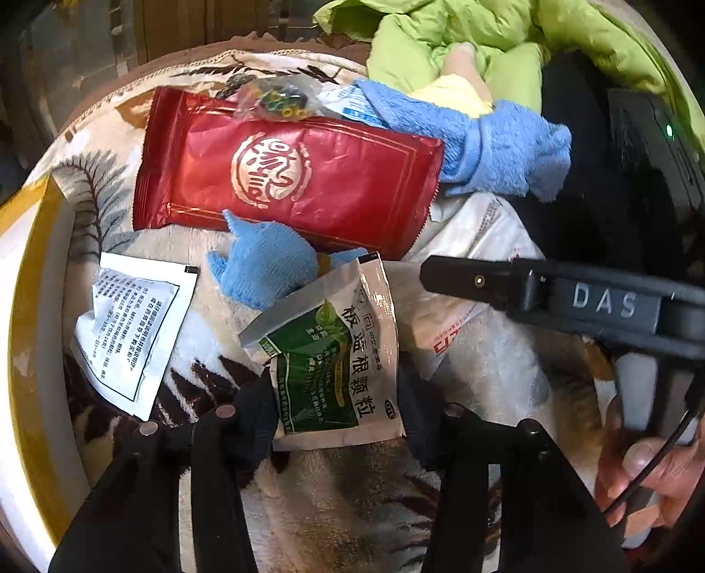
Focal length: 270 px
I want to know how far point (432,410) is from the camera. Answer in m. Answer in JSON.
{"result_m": 0.076}

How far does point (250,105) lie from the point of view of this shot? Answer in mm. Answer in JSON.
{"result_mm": 91}

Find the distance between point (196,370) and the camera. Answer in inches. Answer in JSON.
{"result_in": 4.3}

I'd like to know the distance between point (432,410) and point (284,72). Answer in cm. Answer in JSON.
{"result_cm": 37.6}

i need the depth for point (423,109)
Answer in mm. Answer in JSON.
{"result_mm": 122}

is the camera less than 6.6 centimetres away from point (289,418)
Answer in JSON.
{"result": false}

